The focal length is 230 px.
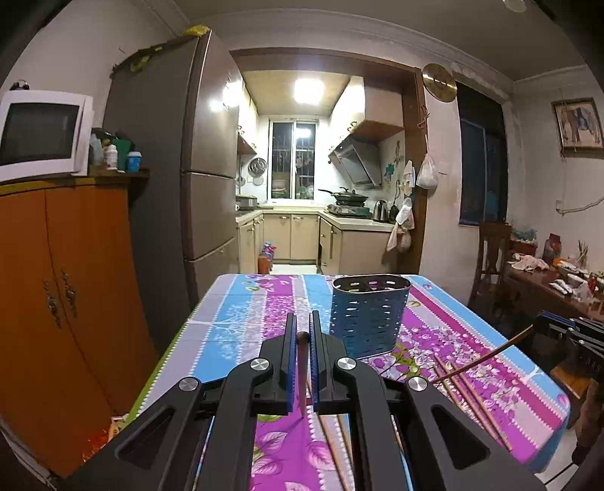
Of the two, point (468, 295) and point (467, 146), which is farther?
point (468, 295)

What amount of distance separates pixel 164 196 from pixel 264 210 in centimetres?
248.5

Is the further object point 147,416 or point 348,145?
point 348,145

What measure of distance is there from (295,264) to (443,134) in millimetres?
2604

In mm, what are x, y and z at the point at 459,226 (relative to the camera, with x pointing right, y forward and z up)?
(1286, 1561, 247)

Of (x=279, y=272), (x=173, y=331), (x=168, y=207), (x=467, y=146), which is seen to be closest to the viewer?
(x=168, y=207)

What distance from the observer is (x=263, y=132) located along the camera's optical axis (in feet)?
10.86

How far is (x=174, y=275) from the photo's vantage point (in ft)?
2.87

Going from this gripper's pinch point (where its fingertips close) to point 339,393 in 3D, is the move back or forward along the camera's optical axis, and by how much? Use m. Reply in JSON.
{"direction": "back", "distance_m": 0.061}

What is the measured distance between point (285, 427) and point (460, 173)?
1.98 metres

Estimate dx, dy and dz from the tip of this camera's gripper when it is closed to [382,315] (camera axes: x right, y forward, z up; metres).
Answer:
(0.141, 0.246, -0.065)

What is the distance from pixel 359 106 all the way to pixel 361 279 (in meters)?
1.91

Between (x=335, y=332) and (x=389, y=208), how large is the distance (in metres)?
1.96

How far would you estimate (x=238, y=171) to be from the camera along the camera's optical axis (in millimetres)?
3402

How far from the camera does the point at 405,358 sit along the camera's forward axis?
0.39 m

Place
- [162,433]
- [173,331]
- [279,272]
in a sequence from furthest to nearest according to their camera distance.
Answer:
[279,272] > [173,331] > [162,433]

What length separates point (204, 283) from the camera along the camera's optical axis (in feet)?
3.13

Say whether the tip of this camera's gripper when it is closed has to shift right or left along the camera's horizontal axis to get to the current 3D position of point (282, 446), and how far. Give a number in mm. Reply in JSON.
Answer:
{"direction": "left", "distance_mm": 23}

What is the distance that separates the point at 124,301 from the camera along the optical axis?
2.280 feet

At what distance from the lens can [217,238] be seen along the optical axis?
1082 mm

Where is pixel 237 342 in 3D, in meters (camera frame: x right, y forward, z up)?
(-0.129, 0.434, -0.172)

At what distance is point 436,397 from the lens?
5.5 cm

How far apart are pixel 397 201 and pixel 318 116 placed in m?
2.31

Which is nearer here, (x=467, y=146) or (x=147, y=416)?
(x=147, y=416)

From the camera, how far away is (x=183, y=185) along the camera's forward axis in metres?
0.79

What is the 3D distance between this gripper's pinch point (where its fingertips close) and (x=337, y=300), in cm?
25.2

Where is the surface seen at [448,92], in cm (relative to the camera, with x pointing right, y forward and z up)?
(120.3, 124.3, 134.5)
